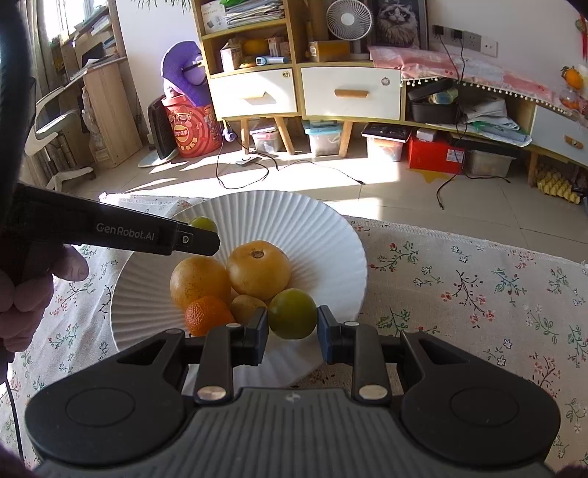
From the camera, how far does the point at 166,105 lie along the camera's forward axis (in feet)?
3.654

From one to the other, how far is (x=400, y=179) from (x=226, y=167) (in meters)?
0.725

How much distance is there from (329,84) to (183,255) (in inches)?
34.62

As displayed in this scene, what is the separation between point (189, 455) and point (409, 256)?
0.812ft

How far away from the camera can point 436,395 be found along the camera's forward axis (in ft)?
0.160

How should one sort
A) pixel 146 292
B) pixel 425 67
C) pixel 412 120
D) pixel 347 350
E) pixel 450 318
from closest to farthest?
pixel 347 350, pixel 450 318, pixel 146 292, pixel 425 67, pixel 412 120

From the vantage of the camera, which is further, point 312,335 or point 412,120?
point 412,120

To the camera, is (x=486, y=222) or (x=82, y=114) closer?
(x=486, y=222)

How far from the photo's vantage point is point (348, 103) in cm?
88.3

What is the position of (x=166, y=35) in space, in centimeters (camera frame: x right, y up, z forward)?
(-67.7, 116.3, 102.4)

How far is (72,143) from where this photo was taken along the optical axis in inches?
57.50

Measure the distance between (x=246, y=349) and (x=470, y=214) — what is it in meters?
0.899

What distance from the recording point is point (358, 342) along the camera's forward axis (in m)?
0.088

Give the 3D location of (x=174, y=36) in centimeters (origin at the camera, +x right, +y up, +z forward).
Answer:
(-62.3, 113.6, 102.2)

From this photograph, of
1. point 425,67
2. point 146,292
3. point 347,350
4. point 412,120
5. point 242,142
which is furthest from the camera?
point 242,142

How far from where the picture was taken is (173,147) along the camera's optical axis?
4.287 feet

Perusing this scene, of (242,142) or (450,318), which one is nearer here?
(450,318)

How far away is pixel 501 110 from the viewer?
2.295ft

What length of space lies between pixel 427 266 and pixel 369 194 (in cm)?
68.7

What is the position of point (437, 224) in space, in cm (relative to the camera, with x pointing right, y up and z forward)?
(43.8, 7.6, 73.7)

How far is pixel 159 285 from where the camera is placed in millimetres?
225

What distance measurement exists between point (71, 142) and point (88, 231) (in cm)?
222.9

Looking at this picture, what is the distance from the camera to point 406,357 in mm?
81
